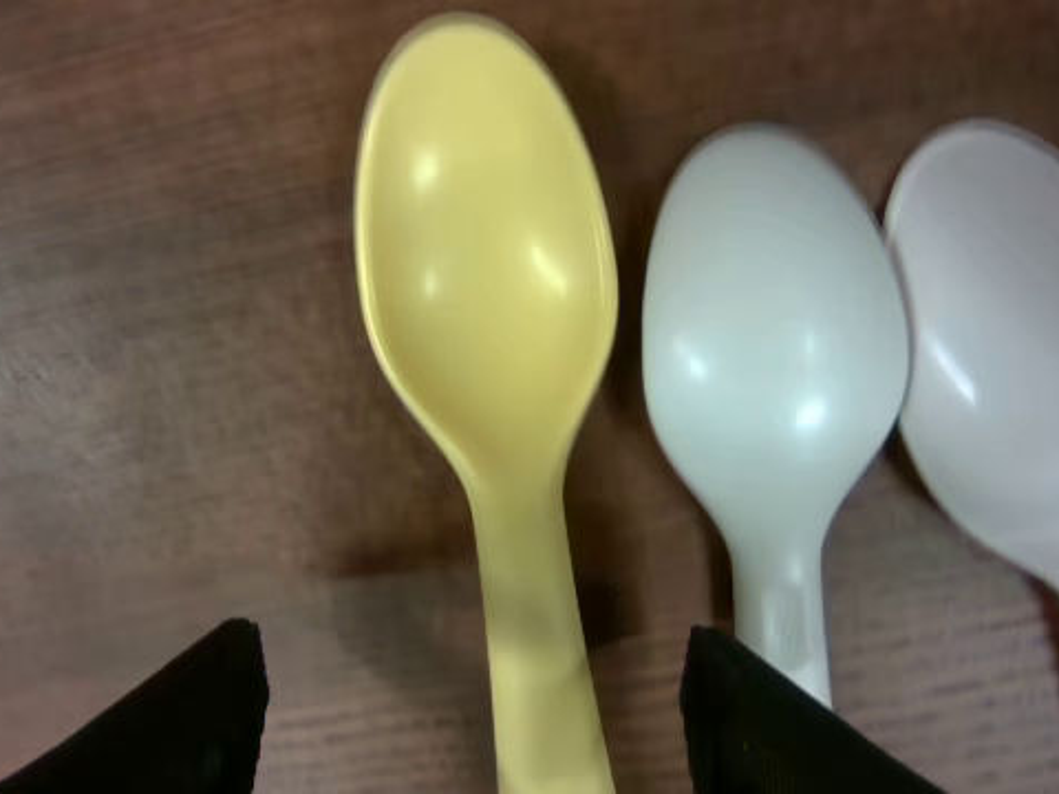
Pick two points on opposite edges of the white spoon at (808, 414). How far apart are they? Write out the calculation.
True size ≈ 3.2 cm
Opposite edges: (650, 409), (894, 418)
Apparent size = sqrt((894 - 650)^2 + (418 - 409)^2) = 244 px
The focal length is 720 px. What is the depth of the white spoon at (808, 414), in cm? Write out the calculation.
Depth = focal length * true size / apparent size = 720 * 3.2 / 244 = 9.4 cm
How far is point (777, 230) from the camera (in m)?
0.090
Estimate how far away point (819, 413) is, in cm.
9.1
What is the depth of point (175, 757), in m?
0.069
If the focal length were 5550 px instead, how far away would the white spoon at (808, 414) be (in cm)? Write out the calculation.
Depth = focal length * true size / apparent size = 5550 * 3.2 / 244 = 72.8 cm
